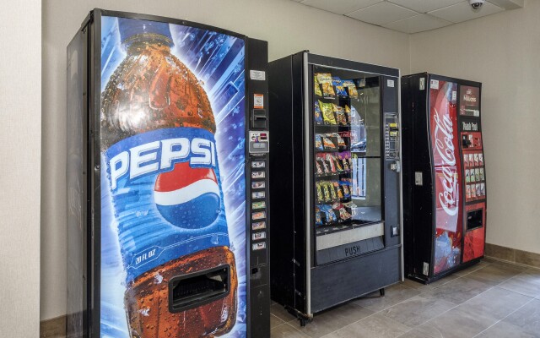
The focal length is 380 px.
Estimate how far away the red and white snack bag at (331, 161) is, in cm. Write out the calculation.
Endpoints: (327, 153), (335, 172)
Physical size ≈ 15.9 cm
Apparent size = sqrt((335 - 327)^2 + (172 - 153)^2) = 21 px
Depth = focal length * physical size / apparent size = 380 * 15.9 / 21 = 287.7 cm
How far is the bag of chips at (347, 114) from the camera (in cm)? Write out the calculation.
Endpoints: (347, 104), (348, 123)
Physical size ≈ 15.0 cm
Apparent size = sqrt((348 - 347)^2 + (123 - 104)^2) = 19 px
Depth = focal length * physical size / apparent size = 380 * 15.0 / 19 = 300.0 cm
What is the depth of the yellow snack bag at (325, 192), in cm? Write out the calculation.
Endpoints: (324, 181), (328, 201)
Physical size ≈ 15.6 cm
Apparent size = sqrt((328 - 324)^2 + (201 - 181)^2) = 20 px
Depth = focal length * physical size / apparent size = 380 * 15.6 / 20 = 296.4 cm
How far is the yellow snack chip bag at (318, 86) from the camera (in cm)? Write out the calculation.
Endpoints: (315, 74), (320, 96)
Physical size ≈ 16.3 cm
Apparent size = sqrt((320 - 315)^2 + (96 - 74)^2) = 23 px
Depth = focal length * physical size / apparent size = 380 * 16.3 / 23 = 269.3 cm
